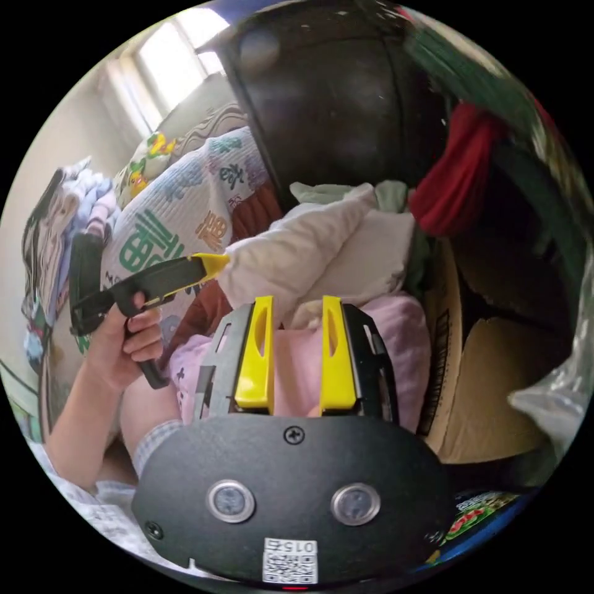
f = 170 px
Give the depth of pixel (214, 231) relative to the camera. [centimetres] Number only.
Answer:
50.4
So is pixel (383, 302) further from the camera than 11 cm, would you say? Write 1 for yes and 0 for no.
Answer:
1
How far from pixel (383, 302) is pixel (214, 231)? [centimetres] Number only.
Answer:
53.4
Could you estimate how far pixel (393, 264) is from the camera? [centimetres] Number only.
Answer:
28.4
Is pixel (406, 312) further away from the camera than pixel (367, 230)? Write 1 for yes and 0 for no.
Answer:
0
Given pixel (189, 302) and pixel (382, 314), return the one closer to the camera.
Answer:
pixel (382, 314)
